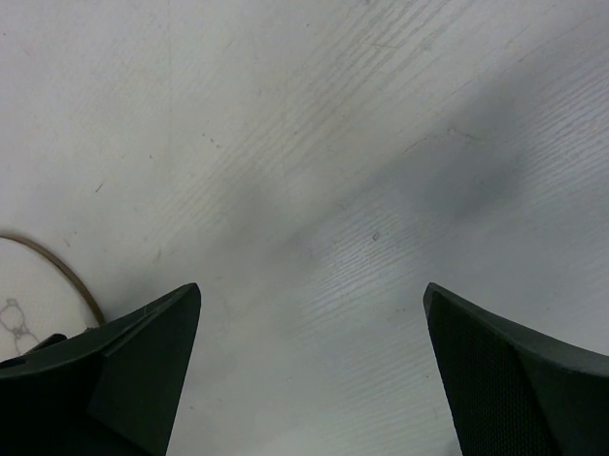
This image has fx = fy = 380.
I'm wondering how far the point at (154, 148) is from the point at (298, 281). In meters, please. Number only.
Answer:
0.112
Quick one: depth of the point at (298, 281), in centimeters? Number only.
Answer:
21.9
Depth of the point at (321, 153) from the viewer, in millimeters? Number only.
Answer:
187
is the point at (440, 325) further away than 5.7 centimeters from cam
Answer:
Yes.
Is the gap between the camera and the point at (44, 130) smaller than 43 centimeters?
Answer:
Yes.
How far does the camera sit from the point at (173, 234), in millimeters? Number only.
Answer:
240
